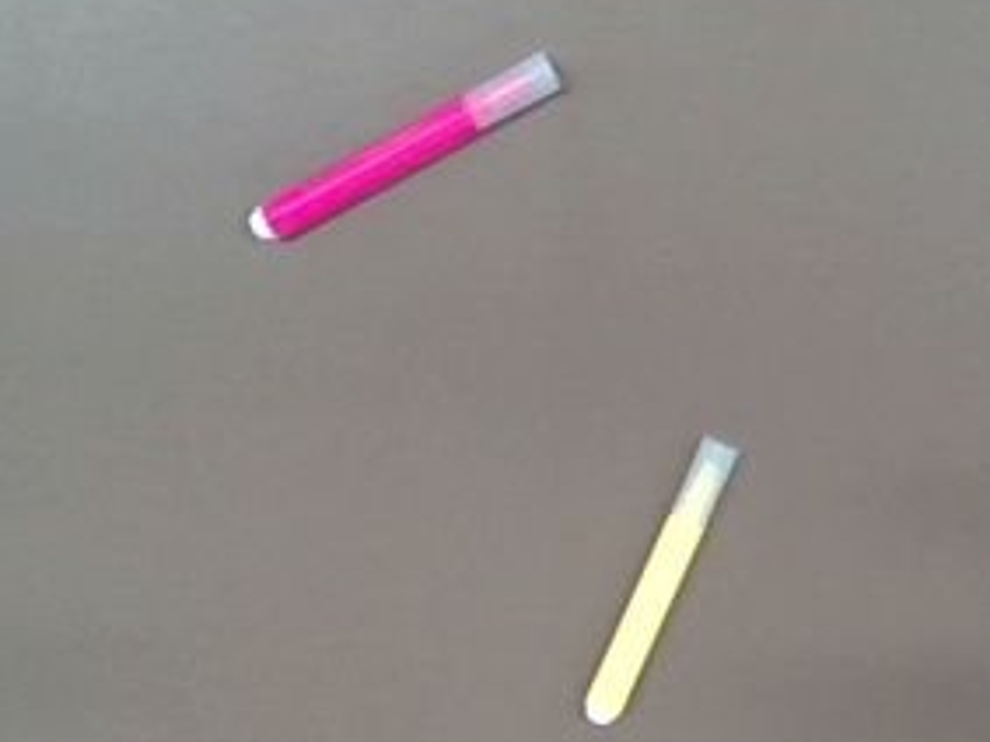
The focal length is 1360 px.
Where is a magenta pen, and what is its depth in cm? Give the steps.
Position in the image: (460, 120)
Edges: (252, 233), (553, 69)
Size in pixels = √((553 - 252)² + (233 - 69)²) = 343 px
Real size ≈ 13.6 cm
Depth = focal length × real size / size in pixels = 1360 × 13.6 / 343 = 53.9 cm
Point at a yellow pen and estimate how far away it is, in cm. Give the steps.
Position in the image: (715, 460)
Edges: (594, 723), (722, 443)
Size in pixels = √((722 - 594)² + (723 - 443)²) = 308 px
Real size ≈ 13.3 cm
Depth = focal length × real size / size in pixels = 1360 × 13.3 / 308 = 58.7 cm
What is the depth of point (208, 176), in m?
0.539
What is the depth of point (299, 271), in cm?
54.7
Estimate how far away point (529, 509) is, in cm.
57.0
